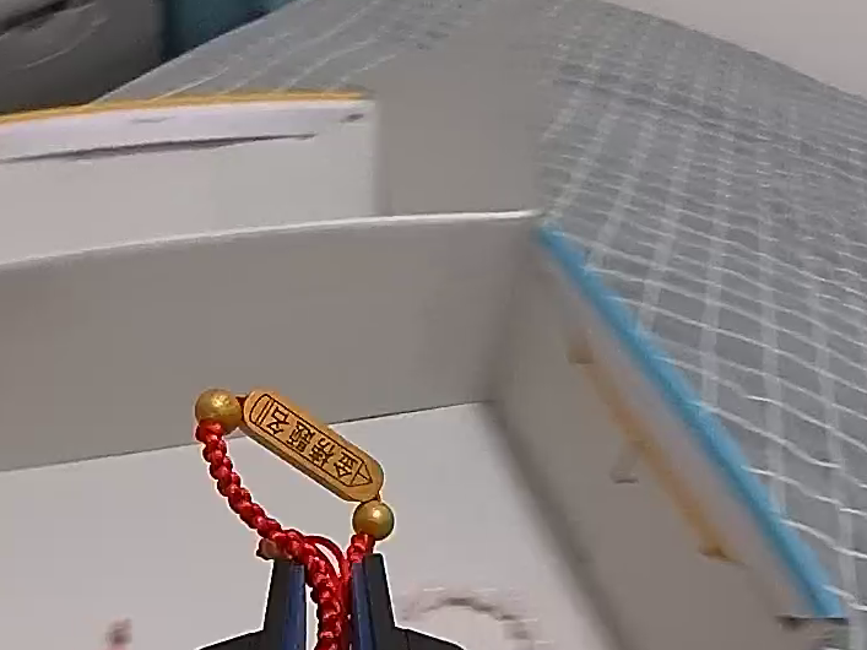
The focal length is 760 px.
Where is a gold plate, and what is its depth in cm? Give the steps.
Position in the image: (283, 428)
Edge pixels: (244, 403), (380, 492)
Span in the image = sqrt((380 - 244)**2 + (492 - 403)**2) = 163 px
Real span ~ 3.0 cm
Depth = focal length * real span / span in the image = 760 * 3.0 / 163 = 14.0 cm
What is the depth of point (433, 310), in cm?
35.4
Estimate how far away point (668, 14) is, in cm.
102.7
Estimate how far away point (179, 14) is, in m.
0.91
